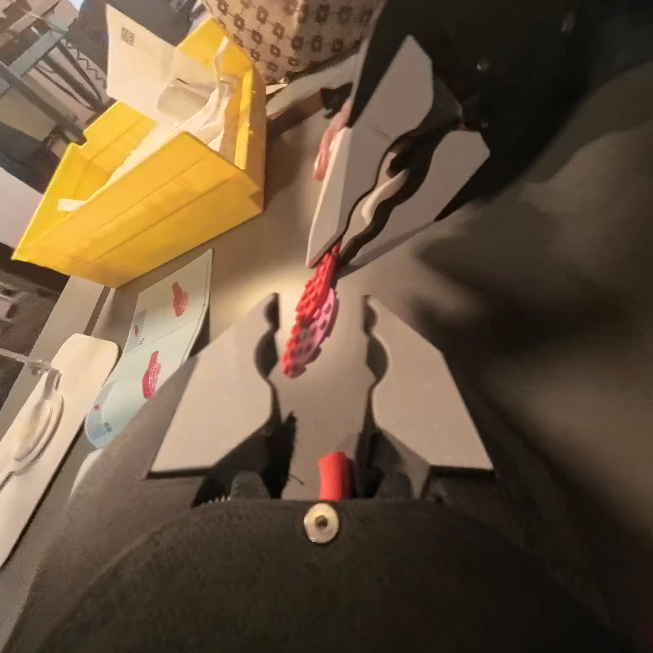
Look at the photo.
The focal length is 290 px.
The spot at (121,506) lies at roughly 6 cm from the camera.
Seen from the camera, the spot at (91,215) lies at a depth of 28 cm.
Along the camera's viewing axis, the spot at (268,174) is 34 cm out.
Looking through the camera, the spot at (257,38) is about 37 cm away.
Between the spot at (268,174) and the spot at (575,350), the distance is 34 cm.
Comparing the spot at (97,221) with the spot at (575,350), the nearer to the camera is the spot at (575,350).
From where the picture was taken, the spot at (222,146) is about 28 cm away.
